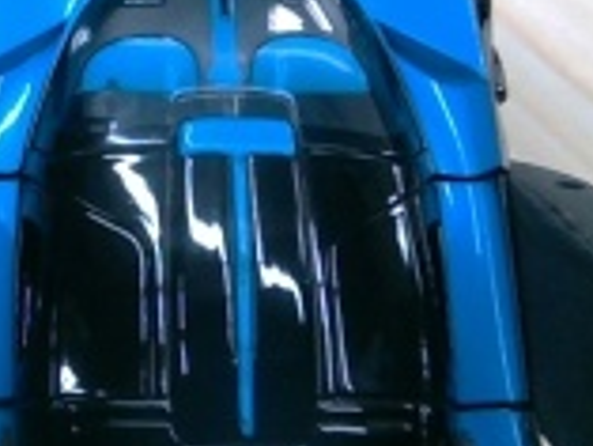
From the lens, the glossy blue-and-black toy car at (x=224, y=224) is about 7.9 centimetres away.
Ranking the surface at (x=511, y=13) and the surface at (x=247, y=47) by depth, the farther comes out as the surface at (x=511, y=13).
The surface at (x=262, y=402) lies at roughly 7.8 centimetres from the camera.
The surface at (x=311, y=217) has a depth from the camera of 8.1 centimetres.
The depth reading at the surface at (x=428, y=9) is 8.8 centimetres.
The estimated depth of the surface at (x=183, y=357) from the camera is 7.8 centimetres.
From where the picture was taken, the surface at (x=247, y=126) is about 8.1 centimetres away.
